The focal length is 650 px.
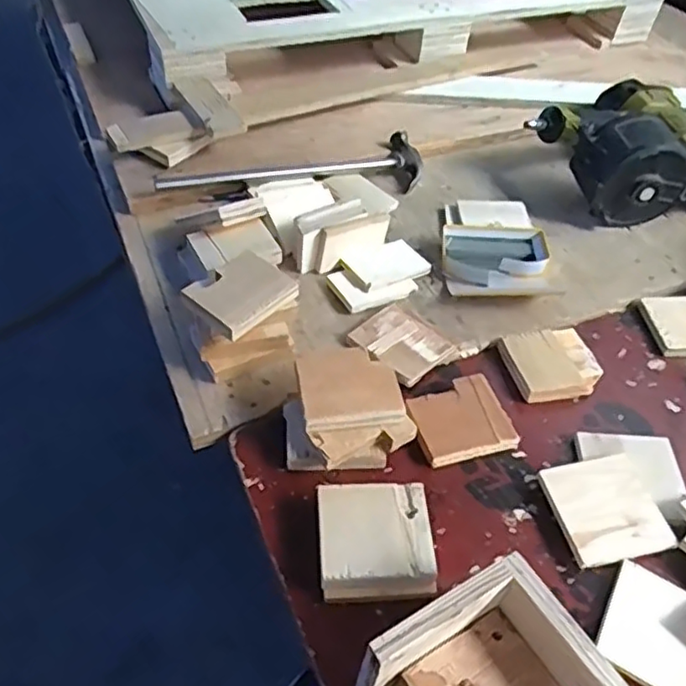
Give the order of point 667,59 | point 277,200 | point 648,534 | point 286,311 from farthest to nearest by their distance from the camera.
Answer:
point 667,59
point 277,200
point 286,311
point 648,534

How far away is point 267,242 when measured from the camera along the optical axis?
29.89 inches

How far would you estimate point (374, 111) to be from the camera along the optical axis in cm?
97.3

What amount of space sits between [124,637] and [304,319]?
0.726 meters

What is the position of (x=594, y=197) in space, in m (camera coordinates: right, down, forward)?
(0.318, -0.184, 0.826)

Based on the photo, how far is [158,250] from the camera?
0.798 meters

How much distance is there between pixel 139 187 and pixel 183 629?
75.2 cm

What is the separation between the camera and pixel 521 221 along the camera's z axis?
83.0cm

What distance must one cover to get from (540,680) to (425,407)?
0.851 ft

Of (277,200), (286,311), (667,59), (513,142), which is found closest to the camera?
(286,311)

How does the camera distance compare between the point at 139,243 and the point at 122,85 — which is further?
the point at 122,85

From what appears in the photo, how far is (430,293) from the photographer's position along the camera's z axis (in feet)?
2.511

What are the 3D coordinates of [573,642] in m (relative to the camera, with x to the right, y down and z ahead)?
(0.150, 0.196, 0.426)

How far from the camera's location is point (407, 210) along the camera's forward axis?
861mm

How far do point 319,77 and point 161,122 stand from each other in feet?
0.871

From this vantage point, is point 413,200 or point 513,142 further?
point 513,142

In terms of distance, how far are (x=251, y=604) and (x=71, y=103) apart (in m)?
0.902

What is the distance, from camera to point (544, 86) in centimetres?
105.8

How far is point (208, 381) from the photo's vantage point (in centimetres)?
66.4

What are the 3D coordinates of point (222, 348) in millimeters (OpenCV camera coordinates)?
(-119, 5, 648)

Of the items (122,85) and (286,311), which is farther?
(122,85)

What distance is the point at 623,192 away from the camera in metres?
0.818

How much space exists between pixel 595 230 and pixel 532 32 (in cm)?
52.1
